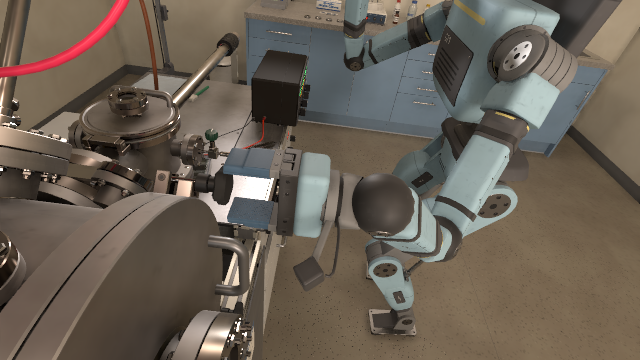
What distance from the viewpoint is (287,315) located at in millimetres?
1626

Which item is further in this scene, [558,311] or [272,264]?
[558,311]

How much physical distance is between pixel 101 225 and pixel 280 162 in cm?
17.3

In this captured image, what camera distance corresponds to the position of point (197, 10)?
3065 millimetres

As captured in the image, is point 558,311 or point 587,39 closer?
point 587,39

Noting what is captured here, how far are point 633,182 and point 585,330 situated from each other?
182.1 centimetres

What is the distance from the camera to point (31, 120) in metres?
2.38

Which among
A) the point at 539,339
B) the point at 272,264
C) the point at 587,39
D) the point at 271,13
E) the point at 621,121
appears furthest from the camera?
the point at 621,121

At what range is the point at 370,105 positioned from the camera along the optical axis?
115.53 inches

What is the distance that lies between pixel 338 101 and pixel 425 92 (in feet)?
2.46

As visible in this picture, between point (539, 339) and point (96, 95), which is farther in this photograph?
point (96, 95)

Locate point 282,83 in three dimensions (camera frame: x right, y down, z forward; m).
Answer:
(-0.125, -0.322, 1.101)

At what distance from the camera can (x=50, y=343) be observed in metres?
0.19

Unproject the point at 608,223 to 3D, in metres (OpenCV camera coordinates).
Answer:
(2.180, 0.329, 2.491)

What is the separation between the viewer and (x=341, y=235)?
6.811ft

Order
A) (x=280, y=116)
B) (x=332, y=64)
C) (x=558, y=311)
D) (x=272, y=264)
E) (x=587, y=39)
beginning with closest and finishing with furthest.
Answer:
(x=587, y=39)
(x=280, y=116)
(x=272, y=264)
(x=558, y=311)
(x=332, y=64)

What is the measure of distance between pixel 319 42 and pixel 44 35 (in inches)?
79.36

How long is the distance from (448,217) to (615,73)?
3661mm

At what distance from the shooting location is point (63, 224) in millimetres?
309

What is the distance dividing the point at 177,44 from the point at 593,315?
3.88 m

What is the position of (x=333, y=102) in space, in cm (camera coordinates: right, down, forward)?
(12.0, -69.0, 293.6)

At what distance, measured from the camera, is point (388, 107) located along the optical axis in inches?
115.62

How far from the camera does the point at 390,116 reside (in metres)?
3.00
